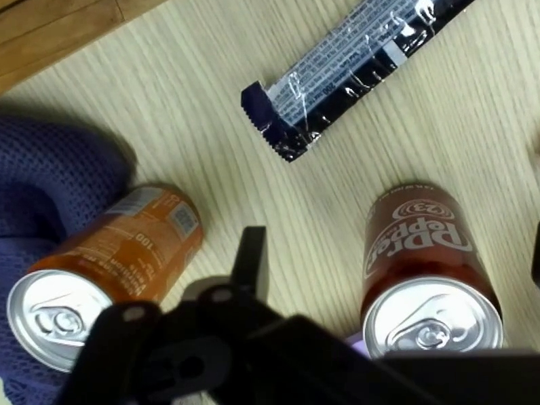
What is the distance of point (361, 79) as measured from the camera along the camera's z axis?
243 millimetres

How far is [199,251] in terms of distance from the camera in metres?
0.321

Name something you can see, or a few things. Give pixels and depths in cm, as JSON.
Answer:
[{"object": "Dr Pepper can", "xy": [425, 253], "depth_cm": 19.0}, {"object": "orange soda can", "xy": [135, 247], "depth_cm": 24.4}, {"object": "dark-wrapped bar", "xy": [372, 51], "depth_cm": 23.7}]

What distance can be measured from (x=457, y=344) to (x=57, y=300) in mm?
166

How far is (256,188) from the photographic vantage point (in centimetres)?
29.6

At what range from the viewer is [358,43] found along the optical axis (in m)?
0.237

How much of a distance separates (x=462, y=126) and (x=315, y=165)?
0.273 ft

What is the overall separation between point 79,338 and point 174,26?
165 millimetres

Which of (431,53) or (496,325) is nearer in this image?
(496,325)

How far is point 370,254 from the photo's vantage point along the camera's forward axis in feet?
0.724

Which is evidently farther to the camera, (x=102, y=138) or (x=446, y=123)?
(x=102, y=138)

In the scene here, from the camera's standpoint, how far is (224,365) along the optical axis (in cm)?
12.0

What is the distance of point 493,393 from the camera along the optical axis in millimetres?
86

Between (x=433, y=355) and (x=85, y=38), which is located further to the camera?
(x=85, y=38)

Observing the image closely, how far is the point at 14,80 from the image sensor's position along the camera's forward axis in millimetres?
1086

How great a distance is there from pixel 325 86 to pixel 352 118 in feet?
0.099

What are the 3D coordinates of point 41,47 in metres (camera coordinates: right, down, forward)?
(-0.466, -0.317, 1.051)

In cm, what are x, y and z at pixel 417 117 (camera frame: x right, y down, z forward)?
(7.9, -4.6, 26.1)
